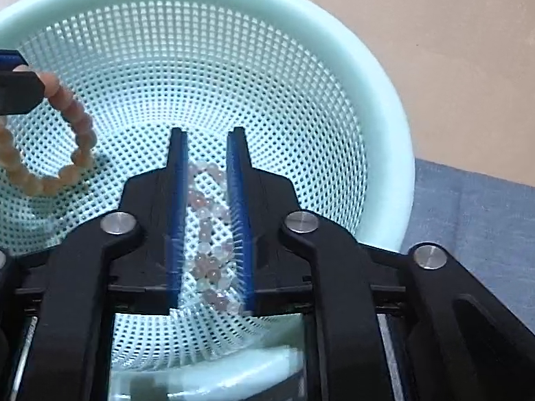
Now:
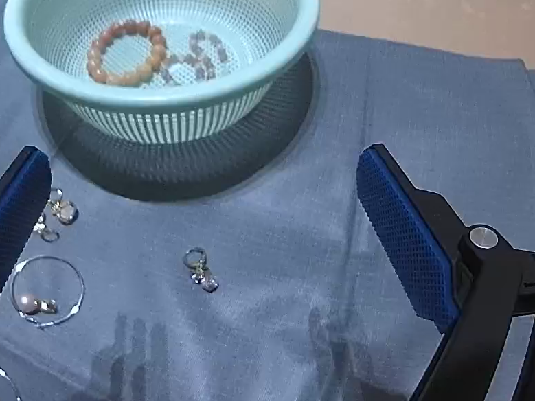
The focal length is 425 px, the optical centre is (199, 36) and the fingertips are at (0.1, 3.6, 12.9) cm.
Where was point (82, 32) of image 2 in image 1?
[57, 114]
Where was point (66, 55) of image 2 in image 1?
[36, 145]
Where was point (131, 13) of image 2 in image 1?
[125, 92]
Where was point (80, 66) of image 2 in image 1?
[51, 166]
